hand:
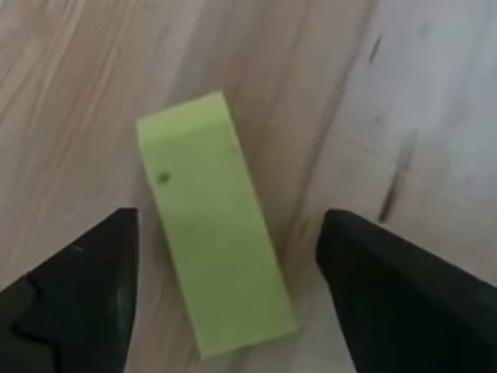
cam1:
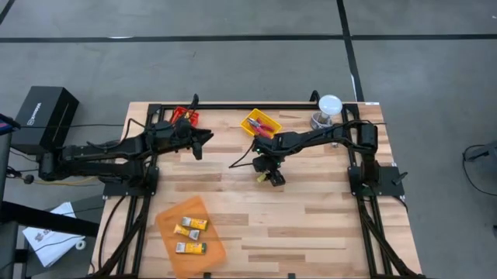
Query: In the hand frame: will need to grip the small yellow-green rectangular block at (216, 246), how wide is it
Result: 1.8 cm
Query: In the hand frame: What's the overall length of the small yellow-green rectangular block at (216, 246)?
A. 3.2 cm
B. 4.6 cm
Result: B.
